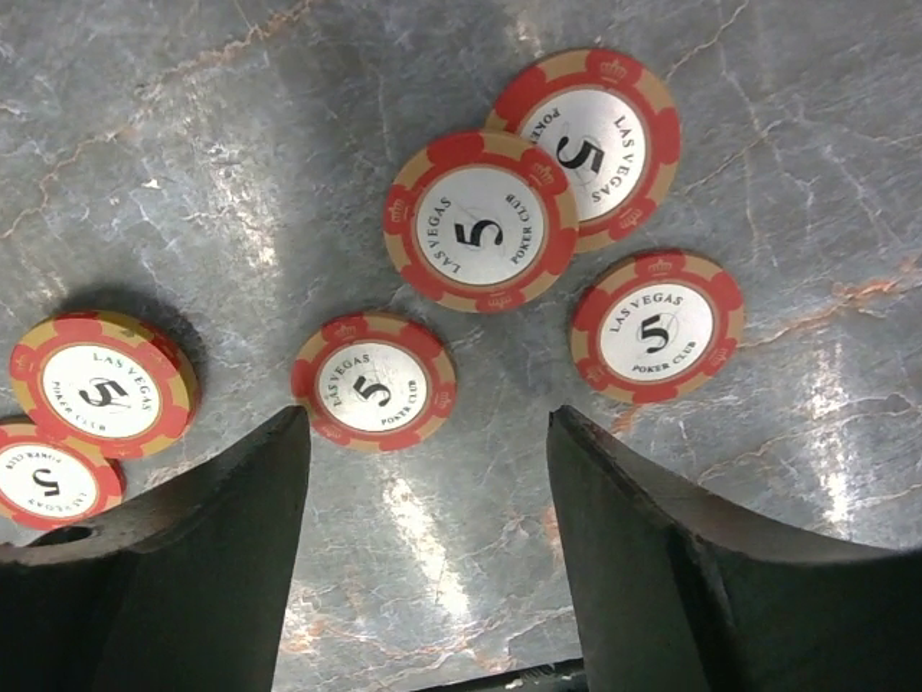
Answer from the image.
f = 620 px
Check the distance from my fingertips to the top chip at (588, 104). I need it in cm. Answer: approx 7.7 cm
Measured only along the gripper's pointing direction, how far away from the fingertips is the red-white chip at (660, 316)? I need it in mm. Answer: 14 mm ahead.
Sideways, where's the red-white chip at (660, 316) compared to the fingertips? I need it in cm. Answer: From here, 5.3 cm right.
